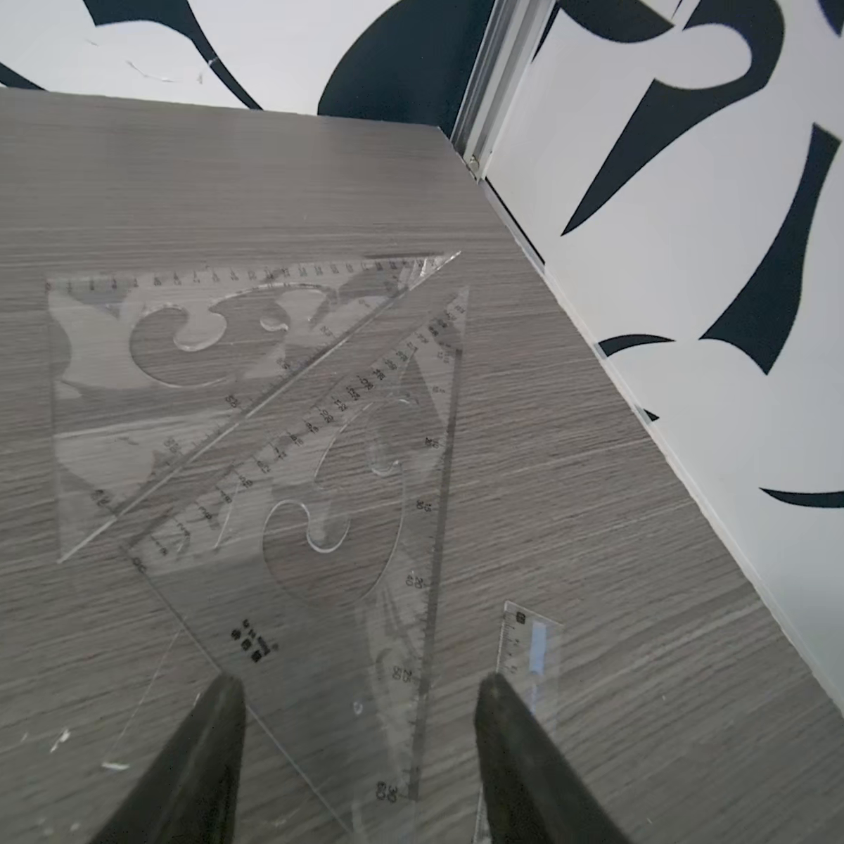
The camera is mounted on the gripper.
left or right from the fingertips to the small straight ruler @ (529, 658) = Right
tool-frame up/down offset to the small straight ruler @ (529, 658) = Down 7.2 cm
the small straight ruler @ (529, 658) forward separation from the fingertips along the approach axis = 6.6 cm
